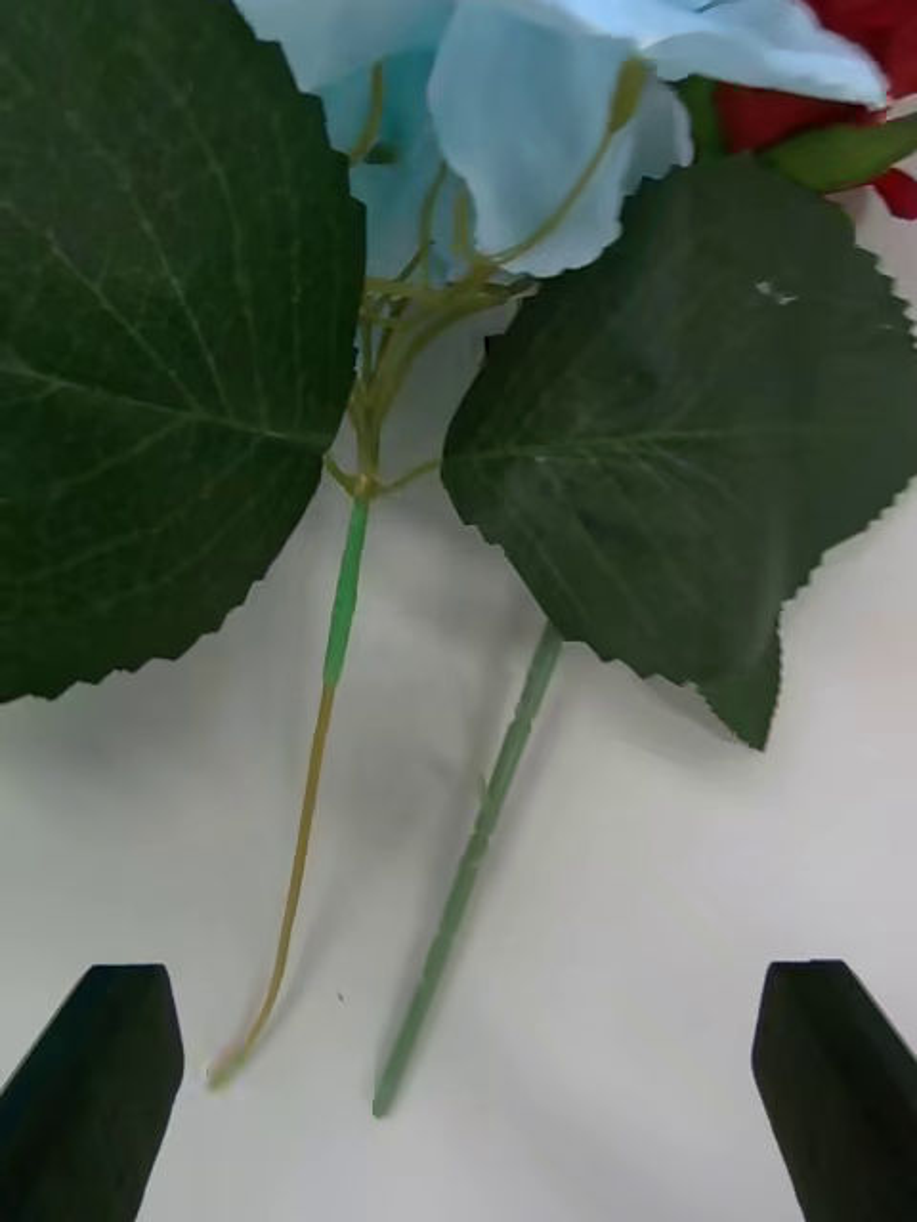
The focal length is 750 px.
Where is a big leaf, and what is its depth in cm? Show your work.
Location: (660, 451)
Edges: (550, 617), (845, 218)
Size in the image = √((845 - 550)² + (617 - 218)²) = 496 px
Real size ≈ 8.7 cm
Distance from the camera = focal length × real size / size in the image = 750 × 8.7 / 496 = 13.2 cm
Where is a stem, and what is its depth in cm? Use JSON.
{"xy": [539, 673], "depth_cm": 19.3}
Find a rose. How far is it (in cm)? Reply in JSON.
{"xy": [749, 111], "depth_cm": 12.0}
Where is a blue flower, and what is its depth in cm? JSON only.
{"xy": [516, 107], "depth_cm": 9.8}
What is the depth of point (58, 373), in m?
0.088
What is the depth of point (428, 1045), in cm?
21.2
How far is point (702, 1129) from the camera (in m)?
0.192
